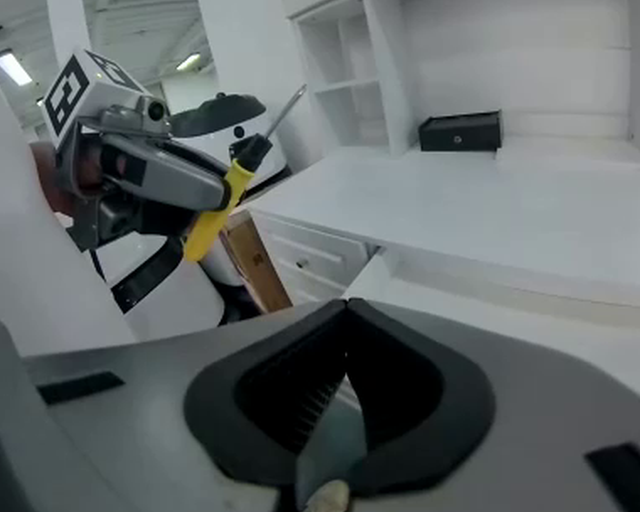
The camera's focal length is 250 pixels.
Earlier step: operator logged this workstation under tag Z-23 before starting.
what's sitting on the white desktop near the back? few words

A black box

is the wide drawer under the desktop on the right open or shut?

Open

What is the depth value of the drawer at (551, 325)? I need it in centimeters.

Around 33.2 centimeters.

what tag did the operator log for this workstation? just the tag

Z-23

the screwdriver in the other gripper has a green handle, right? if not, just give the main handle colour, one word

Yellow

Quick one: depth of the screwdriver at (204, 233)? I need it in centimeters.

Around 19.3 centimeters.

If I drew a straight line from the screwdriver at (204, 233) to the drawer at (551, 325), how long would it be? I need it in centimeters.

Around 50.2 centimeters.

